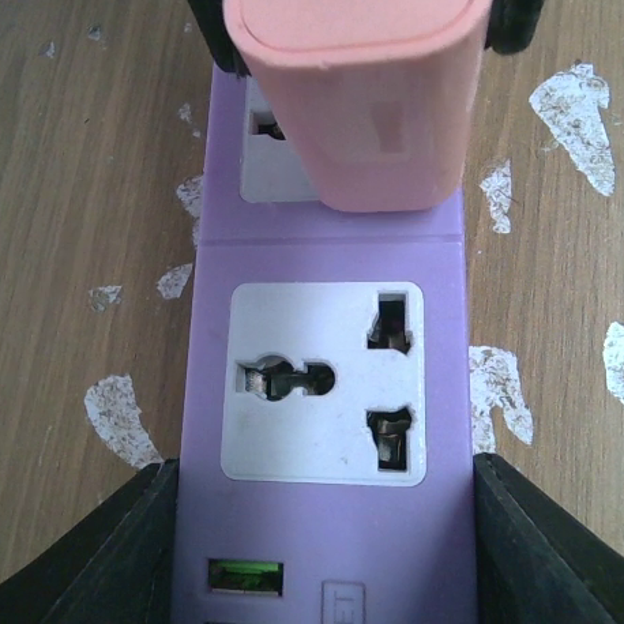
[request] A time-of-flight sensor at the camera times light round trips. Which gives the longer round trip: the socket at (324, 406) or the pink plug?
[reply] The socket.
[request] In pixel coordinates with the origin at the top-left and y increasing downward, which has the smaller y value: the pink plug or the socket?
[reply] The pink plug.
[request] With one ping from a sonar on the camera, would it pick up the echo off the pink plug before the one off the purple power strip?
[reply] Yes.
